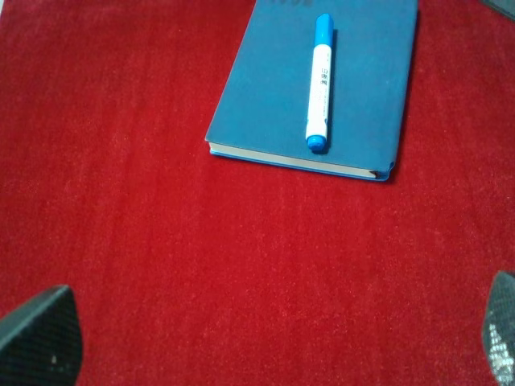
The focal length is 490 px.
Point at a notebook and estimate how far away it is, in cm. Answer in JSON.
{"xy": [258, 124], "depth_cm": 41.3}
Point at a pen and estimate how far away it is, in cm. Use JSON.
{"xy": [323, 51], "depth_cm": 43.0}
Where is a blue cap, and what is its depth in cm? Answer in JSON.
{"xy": [324, 27], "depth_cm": 44.2}
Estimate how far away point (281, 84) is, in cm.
43.3
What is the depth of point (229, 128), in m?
0.413
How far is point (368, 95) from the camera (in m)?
0.420
